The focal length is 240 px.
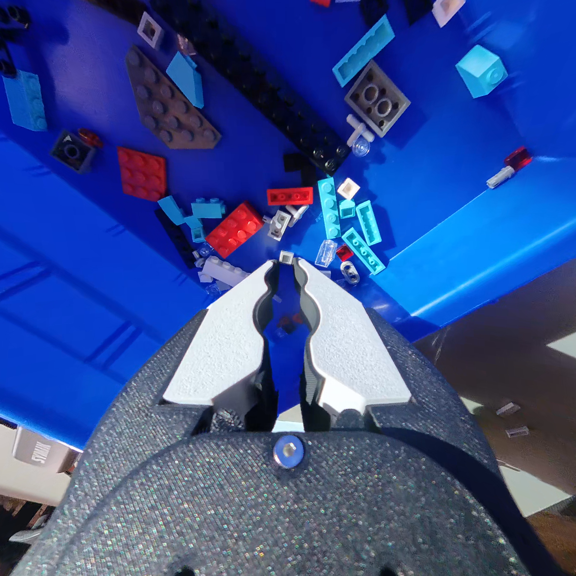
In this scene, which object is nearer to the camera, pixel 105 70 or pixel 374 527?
pixel 374 527

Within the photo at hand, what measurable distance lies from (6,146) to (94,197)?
0.140 feet

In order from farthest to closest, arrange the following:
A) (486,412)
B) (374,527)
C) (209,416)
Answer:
1. (486,412)
2. (209,416)
3. (374,527)

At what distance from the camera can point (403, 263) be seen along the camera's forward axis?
0.448 feet

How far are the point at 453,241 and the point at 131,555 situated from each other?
14.8cm

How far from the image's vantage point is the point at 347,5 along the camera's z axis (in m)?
0.095

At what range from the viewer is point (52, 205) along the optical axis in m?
0.128

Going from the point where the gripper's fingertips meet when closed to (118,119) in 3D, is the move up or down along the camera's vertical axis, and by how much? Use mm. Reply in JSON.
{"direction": "up", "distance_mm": 69}

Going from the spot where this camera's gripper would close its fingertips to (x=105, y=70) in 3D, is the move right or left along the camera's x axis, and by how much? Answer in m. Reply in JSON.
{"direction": "left", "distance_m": 0.085}

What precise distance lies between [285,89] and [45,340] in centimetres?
14.6

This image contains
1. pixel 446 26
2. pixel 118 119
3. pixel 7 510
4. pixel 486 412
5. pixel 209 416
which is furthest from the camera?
pixel 7 510

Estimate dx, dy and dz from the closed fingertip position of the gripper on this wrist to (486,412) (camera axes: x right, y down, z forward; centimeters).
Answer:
(17.3, 12.5, 5.9)

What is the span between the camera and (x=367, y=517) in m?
0.042

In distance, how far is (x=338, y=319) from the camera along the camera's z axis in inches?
3.55

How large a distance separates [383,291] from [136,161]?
15.0 centimetres

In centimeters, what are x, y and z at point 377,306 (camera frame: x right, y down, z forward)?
(4.9, 1.0, 13.2)

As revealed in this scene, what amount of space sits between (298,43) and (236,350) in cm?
12.7

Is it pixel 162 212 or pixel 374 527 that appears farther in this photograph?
pixel 162 212

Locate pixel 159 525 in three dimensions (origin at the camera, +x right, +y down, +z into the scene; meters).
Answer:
(-0.022, 0.040, 0.041)

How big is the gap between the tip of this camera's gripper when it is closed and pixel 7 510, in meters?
1.440

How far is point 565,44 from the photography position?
75mm

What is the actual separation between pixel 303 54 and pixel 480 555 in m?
0.158

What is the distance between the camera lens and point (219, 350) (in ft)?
0.256

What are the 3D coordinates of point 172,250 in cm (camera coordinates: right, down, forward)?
(-7.5, -2.4, 15.7)

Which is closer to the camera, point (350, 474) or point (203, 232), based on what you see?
point (350, 474)

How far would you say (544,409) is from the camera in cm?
20.3

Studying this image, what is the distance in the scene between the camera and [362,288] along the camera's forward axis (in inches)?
5.91
